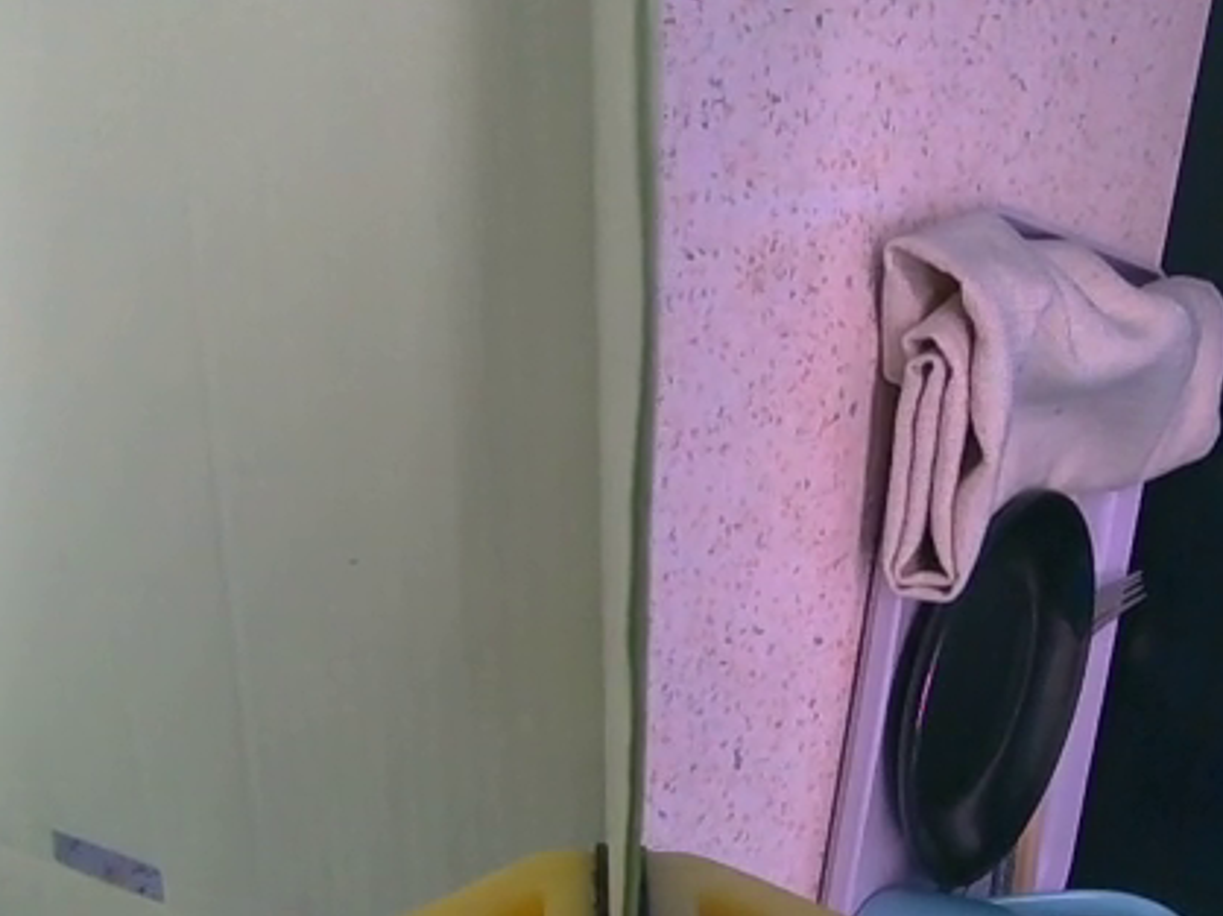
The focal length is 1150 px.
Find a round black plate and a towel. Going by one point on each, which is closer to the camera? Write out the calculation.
Round black plate: at (993, 665), depth ≈ 43.2 cm
Towel: at (1045, 373), depth ≈ 34.2 cm
Comparison: 34.2 < 43.2
Closer to the camera: towel
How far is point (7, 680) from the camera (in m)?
0.195
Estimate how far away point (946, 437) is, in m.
0.320
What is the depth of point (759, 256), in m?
0.295
